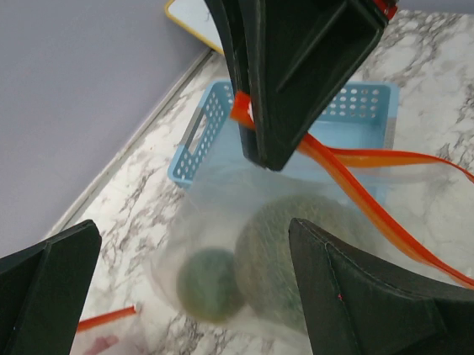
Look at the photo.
Query: how far is the bag @ <109, 352> in front of gripper along the direction its pointing
Give it in centimetres. Leave out the unit.
Result: 1.2
Query: What left-right shift would put the TCP in line with the bag @ <109, 352>, in centimetres?
Result: 10.4 to the left
